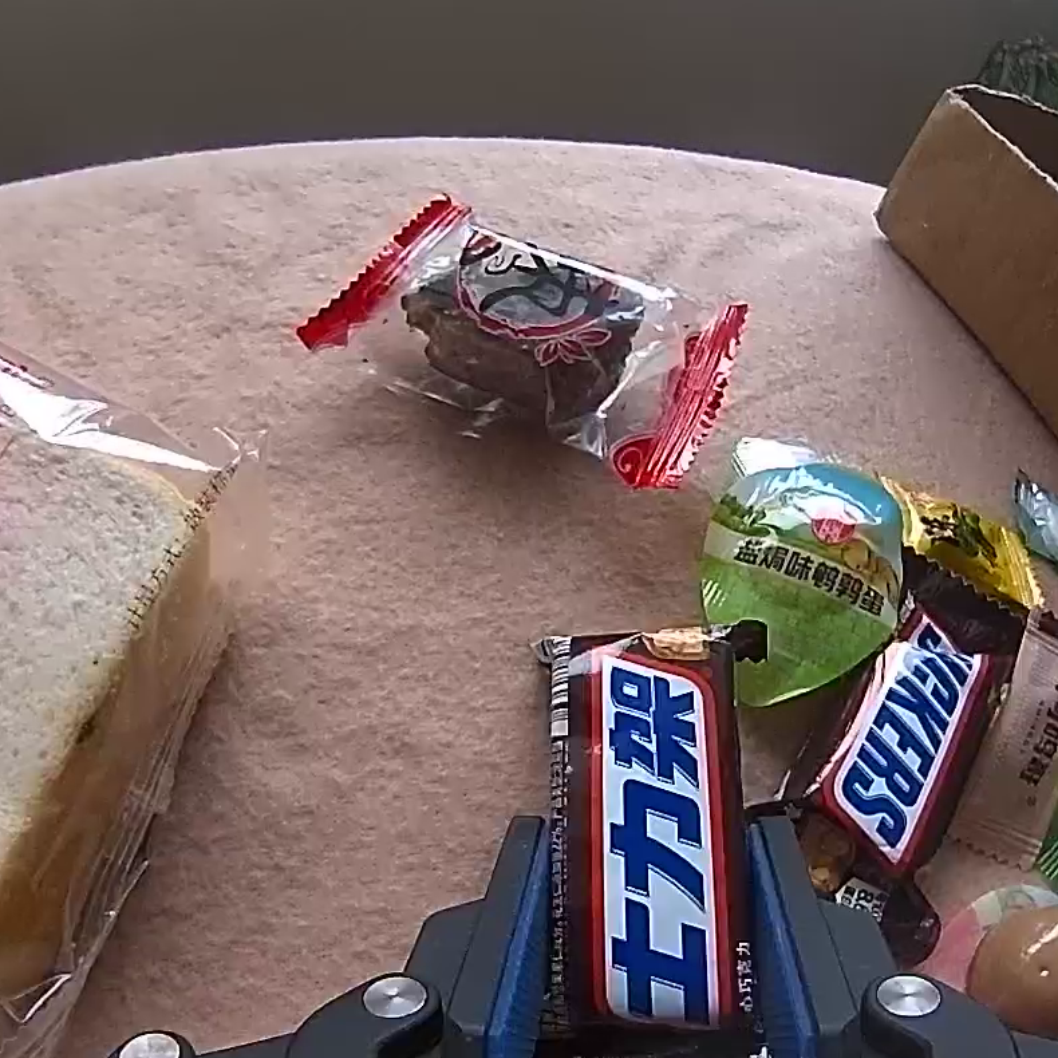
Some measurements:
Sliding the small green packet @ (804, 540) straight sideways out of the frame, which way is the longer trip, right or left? left
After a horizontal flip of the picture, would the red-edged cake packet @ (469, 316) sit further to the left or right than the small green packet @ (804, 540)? right
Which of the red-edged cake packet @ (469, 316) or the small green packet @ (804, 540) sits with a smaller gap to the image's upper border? the red-edged cake packet
